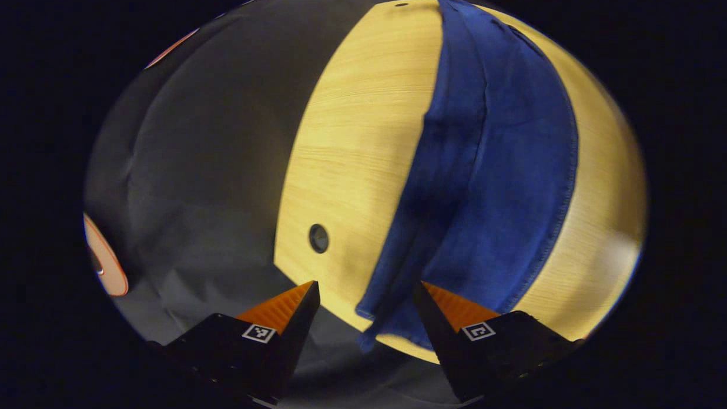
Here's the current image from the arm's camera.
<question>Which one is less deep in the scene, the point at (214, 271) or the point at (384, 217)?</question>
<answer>That would be the point at (384, 217).</answer>
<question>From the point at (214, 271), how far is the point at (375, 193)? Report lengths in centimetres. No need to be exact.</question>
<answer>Approximately 40 centimeters.</answer>
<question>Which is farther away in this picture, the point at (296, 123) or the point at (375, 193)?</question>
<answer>The point at (296, 123) is further.</answer>
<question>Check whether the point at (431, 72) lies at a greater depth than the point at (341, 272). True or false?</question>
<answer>False</answer>
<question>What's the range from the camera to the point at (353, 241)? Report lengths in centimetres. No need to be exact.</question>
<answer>The camera is 27 centimeters from the point at (353, 241).</answer>
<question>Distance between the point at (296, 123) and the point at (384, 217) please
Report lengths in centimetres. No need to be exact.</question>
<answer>Looks like 31 centimeters.</answer>
